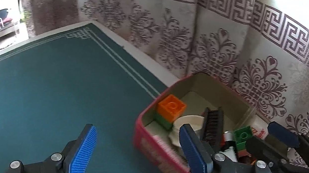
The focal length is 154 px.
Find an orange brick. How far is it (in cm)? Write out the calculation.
Position in the image: (170, 106)
Edges: (162, 116), (178, 98)
Size in the image = √((178 - 162)² + (116 - 98)²) = 24 px
True size ≈ 3.8 cm
Distance from the camera = focal length × true size / size in the image = 154 × 3.8 / 24 = 24.4 cm
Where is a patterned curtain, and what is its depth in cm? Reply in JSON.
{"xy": [214, 33], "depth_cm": 22.0}
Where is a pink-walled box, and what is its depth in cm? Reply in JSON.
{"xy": [159, 157], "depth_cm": 17.2}
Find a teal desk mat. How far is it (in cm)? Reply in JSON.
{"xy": [52, 82], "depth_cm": 29.1}
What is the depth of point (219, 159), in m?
0.068
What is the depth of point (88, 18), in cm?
54.9
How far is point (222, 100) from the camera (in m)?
0.267
